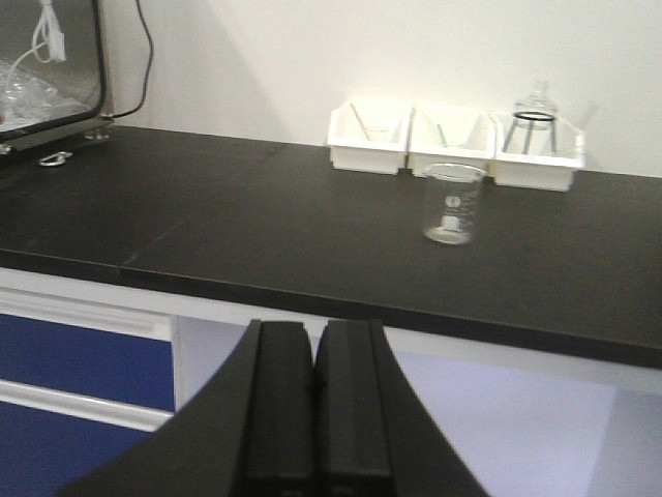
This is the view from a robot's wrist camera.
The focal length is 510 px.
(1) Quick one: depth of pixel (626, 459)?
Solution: 0.864 meters
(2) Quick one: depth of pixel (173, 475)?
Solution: 0.066 meters
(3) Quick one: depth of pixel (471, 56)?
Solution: 1.129 meters
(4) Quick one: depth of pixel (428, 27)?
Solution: 1.120 meters
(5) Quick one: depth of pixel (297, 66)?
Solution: 1.185 meters
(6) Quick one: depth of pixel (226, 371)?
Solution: 0.097 meters
